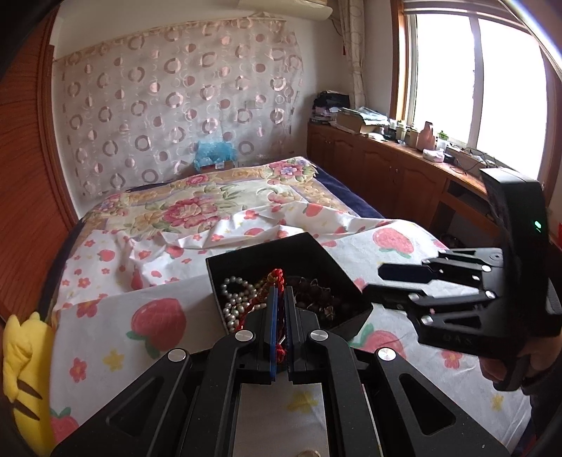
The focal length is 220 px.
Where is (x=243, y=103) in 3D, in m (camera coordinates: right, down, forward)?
(-0.331, -1.218, 1.650)

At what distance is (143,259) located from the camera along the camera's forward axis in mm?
643

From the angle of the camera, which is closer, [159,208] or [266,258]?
[266,258]

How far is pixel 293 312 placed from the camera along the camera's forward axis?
95 mm

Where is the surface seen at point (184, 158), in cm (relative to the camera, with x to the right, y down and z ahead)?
(-87.0, -72.9, 172.1)

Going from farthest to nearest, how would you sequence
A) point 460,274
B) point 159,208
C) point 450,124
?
point 450,124
point 159,208
point 460,274

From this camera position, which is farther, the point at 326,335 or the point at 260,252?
the point at 260,252

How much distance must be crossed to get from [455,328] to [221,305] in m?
0.226

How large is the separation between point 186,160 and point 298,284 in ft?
6.221

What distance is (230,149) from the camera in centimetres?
180.1

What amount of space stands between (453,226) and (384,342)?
5.351 feet

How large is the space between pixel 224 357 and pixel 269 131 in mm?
2106

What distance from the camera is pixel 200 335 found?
0.685ft

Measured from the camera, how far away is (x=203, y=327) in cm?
21.7

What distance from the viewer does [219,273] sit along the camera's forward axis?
0.238 metres

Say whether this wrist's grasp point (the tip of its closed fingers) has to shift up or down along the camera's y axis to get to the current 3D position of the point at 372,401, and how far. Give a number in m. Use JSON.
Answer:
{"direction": "down", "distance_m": 0.022}

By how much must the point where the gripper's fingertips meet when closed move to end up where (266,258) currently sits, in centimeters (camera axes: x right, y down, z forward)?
(-1.6, -1.2, 12.3)

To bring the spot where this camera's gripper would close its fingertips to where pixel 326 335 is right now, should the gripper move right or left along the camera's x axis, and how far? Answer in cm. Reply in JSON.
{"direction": "right", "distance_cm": 1.8}

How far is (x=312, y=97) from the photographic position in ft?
6.044

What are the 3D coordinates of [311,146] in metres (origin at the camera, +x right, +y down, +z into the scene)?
(0.314, -0.962, 2.090)

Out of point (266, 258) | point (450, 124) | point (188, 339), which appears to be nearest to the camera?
point (188, 339)

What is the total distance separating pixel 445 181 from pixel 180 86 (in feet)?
6.748

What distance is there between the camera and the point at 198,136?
1.678m

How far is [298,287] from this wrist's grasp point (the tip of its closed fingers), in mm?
112

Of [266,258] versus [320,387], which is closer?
[320,387]

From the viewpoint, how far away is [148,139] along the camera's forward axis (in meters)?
1.453

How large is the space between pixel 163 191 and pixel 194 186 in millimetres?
191
